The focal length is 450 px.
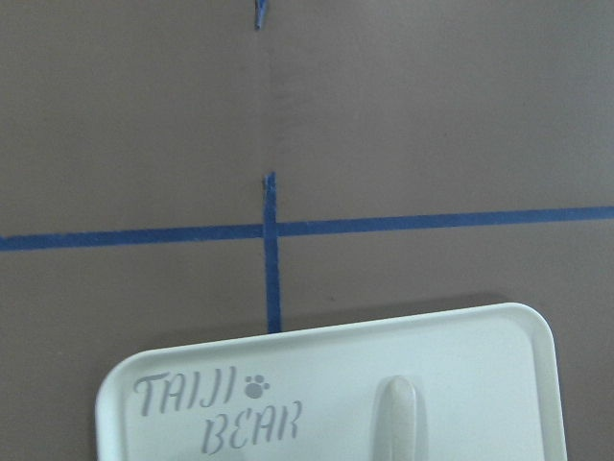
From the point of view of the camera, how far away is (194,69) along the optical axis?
0.304 meters

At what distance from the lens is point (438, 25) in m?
0.337

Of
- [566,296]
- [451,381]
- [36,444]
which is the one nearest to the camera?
[36,444]

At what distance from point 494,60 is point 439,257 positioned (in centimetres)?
15.9

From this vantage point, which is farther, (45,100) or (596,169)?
(596,169)

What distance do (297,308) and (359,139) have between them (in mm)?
127

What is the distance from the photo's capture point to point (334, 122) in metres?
0.318

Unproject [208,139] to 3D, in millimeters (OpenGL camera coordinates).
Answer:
(-67, 63, -302)

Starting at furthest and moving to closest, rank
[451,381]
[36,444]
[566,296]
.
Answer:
[566,296] > [451,381] > [36,444]

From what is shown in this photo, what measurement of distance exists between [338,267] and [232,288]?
0.243 feet

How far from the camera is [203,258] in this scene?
0.976 feet

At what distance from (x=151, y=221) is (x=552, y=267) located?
294 mm

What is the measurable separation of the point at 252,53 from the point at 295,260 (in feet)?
0.484

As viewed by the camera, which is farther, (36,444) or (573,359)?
(573,359)

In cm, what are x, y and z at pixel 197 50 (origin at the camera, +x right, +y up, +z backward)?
(-7.5, 12.5, -30.5)

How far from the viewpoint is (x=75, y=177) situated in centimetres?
28.6

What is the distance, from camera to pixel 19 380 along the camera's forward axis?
27.2 centimetres

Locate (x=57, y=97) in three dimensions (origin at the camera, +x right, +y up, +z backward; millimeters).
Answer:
(-162, 88, -287)

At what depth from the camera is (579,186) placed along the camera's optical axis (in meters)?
0.348

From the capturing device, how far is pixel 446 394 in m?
0.317

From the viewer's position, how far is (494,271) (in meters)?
0.332

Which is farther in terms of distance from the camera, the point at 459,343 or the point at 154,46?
the point at 459,343

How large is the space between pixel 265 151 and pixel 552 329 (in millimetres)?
251
